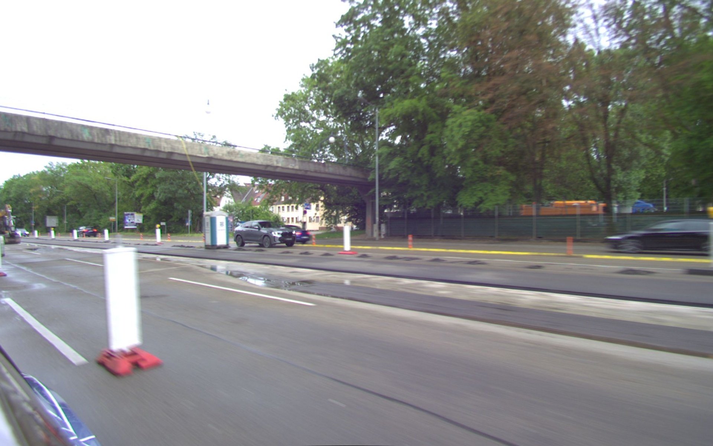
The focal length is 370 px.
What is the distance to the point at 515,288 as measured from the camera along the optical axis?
7.99 metres

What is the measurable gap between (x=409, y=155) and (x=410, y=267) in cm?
1663

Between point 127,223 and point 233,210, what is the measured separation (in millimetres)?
18453

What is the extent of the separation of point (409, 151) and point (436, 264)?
16144 millimetres

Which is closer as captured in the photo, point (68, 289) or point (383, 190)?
point (68, 289)

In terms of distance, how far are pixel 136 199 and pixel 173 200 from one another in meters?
6.52

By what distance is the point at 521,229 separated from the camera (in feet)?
81.6

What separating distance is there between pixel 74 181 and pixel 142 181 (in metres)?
21.4

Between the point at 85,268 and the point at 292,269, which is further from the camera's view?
the point at 85,268

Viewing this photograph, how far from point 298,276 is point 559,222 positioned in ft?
64.0

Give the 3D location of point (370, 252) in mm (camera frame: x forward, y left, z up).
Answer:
(17388, -890, -1425)

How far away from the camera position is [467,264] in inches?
455

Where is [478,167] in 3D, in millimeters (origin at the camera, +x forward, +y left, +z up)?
(24624, -8457, 3479)

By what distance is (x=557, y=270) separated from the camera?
9.77 meters

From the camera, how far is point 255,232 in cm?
2341

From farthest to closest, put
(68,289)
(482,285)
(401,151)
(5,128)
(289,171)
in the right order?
(401,151), (289,171), (5,128), (68,289), (482,285)

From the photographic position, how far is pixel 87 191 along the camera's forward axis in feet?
245

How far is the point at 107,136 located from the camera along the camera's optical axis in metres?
16.5

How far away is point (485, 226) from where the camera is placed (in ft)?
87.1

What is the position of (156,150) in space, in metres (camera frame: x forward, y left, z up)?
(18.07, 9.47, 3.37)

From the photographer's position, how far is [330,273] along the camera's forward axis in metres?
11.3

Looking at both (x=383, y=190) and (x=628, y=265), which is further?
(x=383, y=190)

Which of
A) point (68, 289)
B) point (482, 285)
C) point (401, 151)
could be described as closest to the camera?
point (482, 285)
